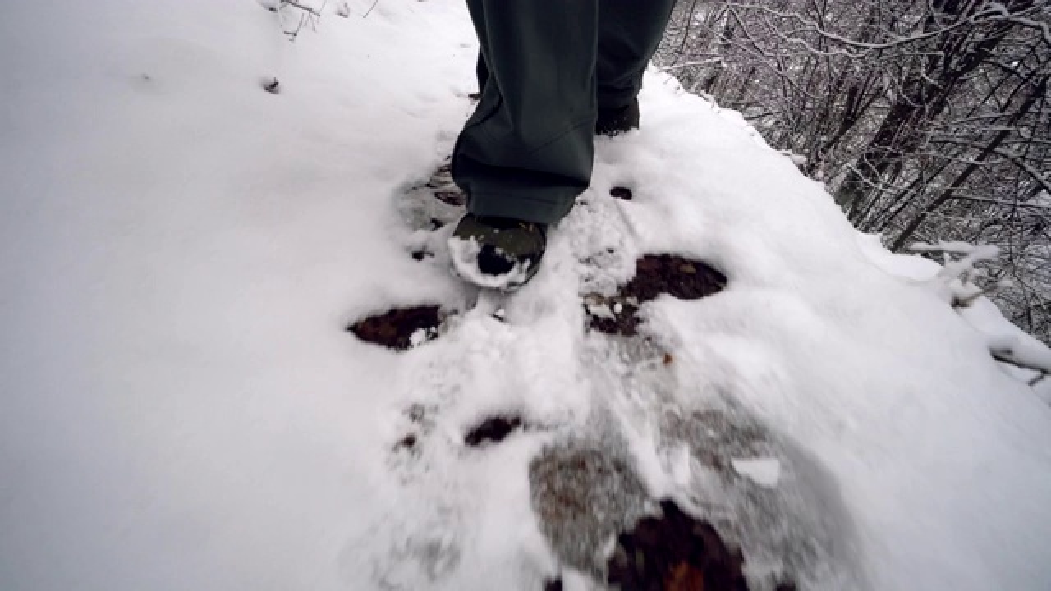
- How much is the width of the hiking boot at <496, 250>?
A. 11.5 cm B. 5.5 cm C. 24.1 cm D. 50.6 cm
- A. 11.5 cm
